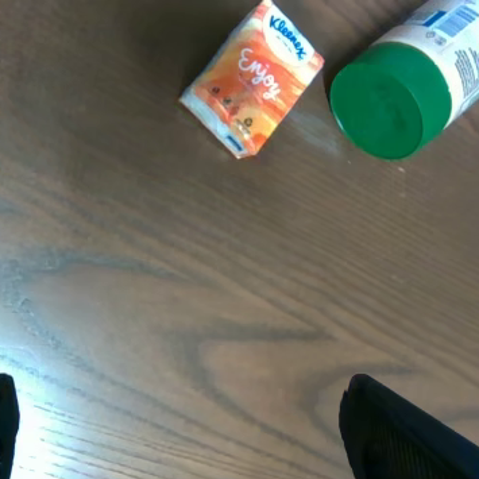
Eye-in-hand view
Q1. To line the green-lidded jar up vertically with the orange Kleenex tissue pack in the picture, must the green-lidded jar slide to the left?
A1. yes

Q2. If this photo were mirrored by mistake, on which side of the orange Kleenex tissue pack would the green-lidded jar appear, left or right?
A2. left

